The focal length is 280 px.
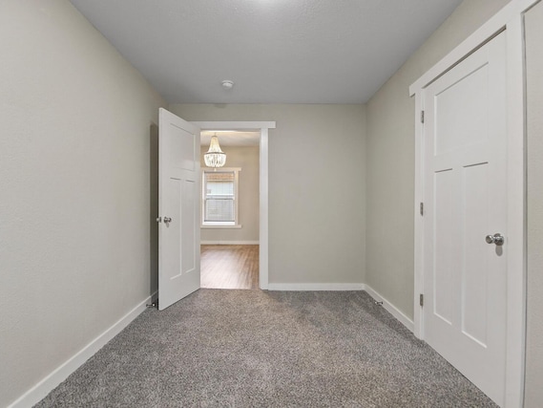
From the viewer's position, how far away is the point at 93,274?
6.36 feet

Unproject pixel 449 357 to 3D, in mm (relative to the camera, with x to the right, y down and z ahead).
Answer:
(1153, 1000, 1835)

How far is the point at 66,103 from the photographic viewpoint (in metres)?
1.68

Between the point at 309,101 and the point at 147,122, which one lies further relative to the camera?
the point at 309,101

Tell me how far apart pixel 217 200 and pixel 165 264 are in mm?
4620

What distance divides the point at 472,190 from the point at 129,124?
263cm

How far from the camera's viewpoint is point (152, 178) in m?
2.89

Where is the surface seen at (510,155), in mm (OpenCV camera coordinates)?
(1149, -235, 1363)

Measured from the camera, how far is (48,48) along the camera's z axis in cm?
154

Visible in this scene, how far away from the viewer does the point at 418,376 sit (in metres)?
1.69

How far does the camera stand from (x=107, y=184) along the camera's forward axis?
2.09m

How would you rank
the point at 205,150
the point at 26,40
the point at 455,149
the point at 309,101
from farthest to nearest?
the point at 205,150, the point at 309,101, the point at 455,149, the point at 26,40

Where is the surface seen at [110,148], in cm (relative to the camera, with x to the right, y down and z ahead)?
(-124, -43, 214)

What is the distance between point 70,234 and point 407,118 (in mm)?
2647

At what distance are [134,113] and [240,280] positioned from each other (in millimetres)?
2398

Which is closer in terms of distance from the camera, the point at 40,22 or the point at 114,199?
the point at 40,22

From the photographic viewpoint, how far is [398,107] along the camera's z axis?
2550mm

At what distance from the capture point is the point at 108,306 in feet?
6.91

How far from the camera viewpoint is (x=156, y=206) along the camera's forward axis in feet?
9.77

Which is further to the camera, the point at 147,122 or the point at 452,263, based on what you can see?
the point at 147,122

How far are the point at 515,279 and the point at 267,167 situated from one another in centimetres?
251

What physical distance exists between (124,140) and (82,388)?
1771 mm

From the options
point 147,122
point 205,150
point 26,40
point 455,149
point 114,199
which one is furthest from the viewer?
point 205,150
